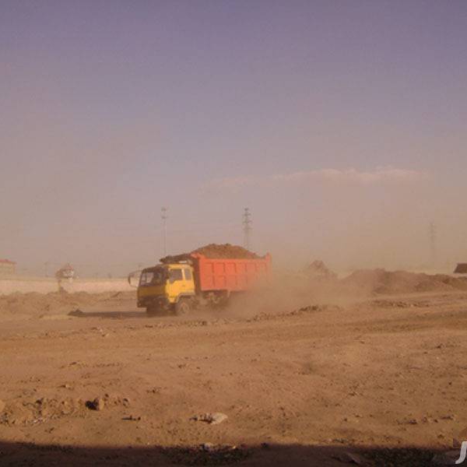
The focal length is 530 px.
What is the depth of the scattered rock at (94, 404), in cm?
782.0
